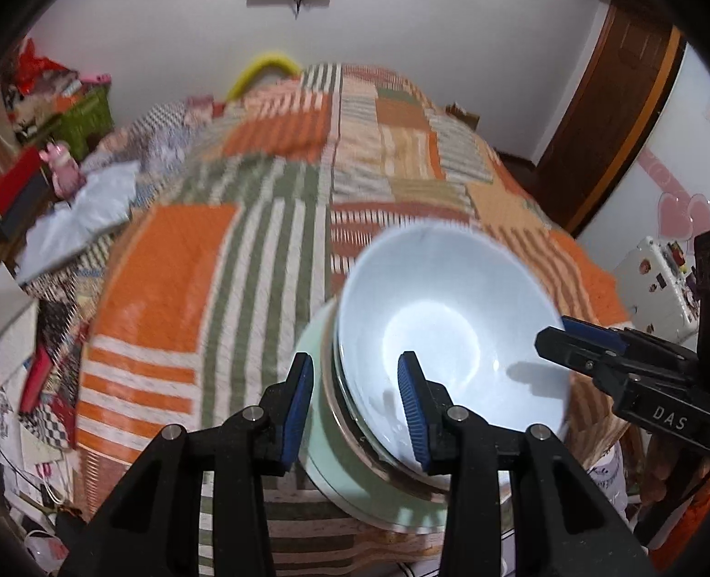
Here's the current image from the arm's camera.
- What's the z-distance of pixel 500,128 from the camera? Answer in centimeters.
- Close to 167.5 centimeters.
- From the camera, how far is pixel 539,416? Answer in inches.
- Maybe 4.5 inches.
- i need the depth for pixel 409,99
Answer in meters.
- Around 0.573 meters.
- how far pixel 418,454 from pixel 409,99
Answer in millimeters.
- About 730 millimeters apart.
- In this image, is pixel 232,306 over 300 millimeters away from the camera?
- no
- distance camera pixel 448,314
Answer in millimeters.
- Estimated at 164 millimeters.
